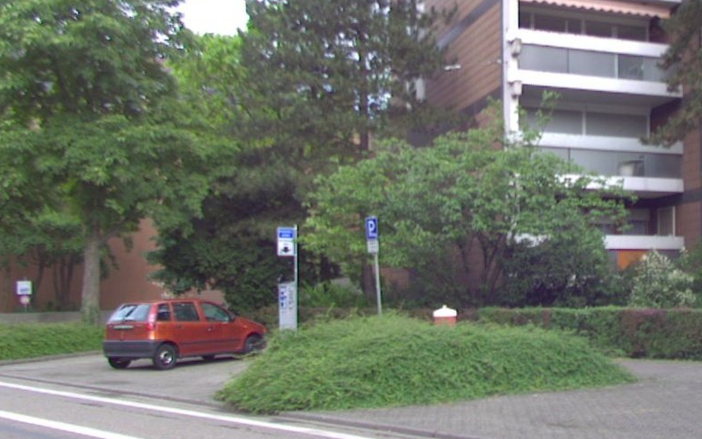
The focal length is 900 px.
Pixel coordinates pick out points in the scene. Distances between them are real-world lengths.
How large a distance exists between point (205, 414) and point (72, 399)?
3.22 meters

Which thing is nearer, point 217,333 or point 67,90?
point 217,333

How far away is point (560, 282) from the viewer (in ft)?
68.9

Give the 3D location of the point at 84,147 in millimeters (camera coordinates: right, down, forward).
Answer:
(-6423, -1669, 23819)

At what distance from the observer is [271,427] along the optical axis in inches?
426

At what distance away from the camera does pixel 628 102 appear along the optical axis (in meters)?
26.2

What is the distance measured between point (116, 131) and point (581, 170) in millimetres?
11426

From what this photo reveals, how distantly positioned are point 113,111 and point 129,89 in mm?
2401

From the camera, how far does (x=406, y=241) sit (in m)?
20.6

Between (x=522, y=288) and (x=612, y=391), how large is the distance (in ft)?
30.6

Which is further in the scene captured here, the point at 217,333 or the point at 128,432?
the point at 217,333

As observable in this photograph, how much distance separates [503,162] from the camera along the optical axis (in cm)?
2042

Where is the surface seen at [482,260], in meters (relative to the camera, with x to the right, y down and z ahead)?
(3.90, 1.17, 26.31)

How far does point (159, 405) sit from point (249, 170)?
56.6ft

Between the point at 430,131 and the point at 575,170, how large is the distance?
7907mm

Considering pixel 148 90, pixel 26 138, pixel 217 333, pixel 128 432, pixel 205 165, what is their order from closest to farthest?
pixel 128 432, pixel 217 333, pixel 26 138, pixel 148 90, pixel 205 165

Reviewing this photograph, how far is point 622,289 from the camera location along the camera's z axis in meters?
21.9

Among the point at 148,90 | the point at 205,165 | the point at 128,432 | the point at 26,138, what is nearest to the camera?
the point at 128,432

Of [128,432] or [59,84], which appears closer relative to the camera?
[128,432]

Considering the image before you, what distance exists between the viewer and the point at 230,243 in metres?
29.2

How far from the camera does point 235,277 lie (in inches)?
1128

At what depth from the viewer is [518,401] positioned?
1181cm

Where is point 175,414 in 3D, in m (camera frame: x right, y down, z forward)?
(-2.29, 2.55, 12.45)
